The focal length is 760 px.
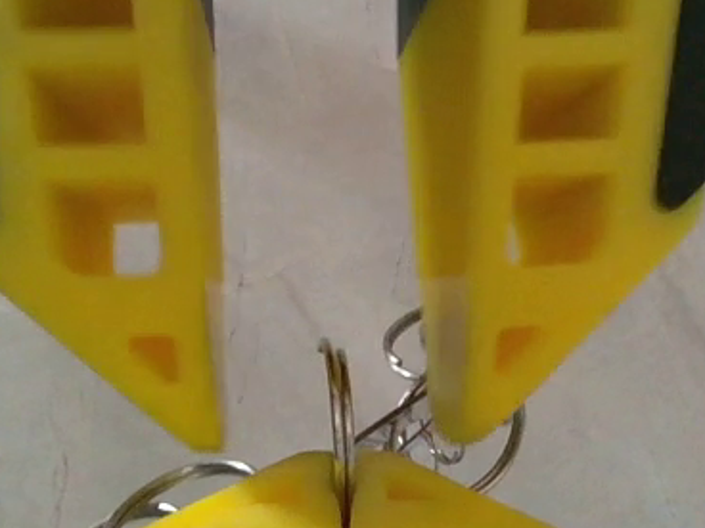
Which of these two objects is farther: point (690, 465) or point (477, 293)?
point (690, 465)

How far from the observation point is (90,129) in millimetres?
76

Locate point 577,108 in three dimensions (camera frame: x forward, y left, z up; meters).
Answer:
(0.078, -0.023, 0.016)

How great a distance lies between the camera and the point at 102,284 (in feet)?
0.243

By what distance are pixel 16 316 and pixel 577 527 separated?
0.234 metres

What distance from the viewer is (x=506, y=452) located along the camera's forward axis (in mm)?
296

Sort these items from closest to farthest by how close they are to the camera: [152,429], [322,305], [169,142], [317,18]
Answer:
[169,142] < [152,429] < [322,305] < [317,18]

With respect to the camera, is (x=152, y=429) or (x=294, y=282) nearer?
(x=152, y=429)

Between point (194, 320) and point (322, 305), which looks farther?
point (322, 305)

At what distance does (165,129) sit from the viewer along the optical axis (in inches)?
2.75

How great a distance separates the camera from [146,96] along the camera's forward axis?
2.70 inches

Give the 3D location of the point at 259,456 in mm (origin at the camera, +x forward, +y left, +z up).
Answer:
(287, 35, -72)

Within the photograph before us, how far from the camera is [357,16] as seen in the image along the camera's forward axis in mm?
421

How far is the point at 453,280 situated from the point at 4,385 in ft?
0.790

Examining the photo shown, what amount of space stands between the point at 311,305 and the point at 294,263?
0.021 meters

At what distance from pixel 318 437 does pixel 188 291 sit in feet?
0.754

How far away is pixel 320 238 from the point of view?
13.45 inches

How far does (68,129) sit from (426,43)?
0.048 meters

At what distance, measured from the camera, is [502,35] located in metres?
0.070

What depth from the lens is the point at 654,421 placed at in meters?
0.334

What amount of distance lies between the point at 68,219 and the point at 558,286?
51 mm

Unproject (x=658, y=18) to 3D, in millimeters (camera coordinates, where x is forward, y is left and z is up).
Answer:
(70, -29, 23)

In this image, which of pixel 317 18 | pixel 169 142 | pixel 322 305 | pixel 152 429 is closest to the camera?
pixel 169 142
